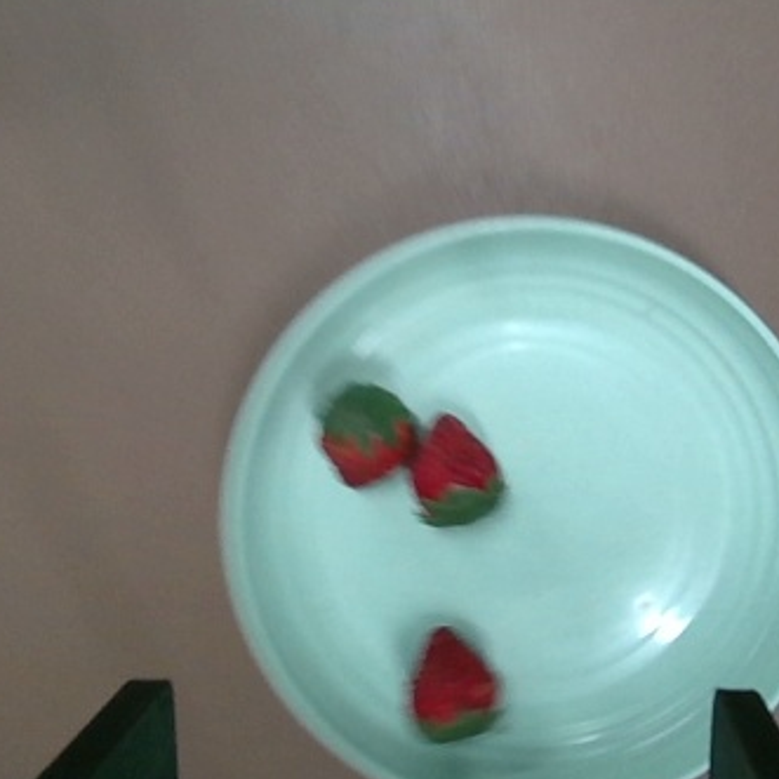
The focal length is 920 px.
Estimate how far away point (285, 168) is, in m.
0.317
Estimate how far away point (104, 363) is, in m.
0.325
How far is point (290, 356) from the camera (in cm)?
29.8
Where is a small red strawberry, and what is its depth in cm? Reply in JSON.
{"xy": [455, 690], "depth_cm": 30.2}
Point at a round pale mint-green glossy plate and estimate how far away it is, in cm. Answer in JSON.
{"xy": [648, 570], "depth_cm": 31.8}
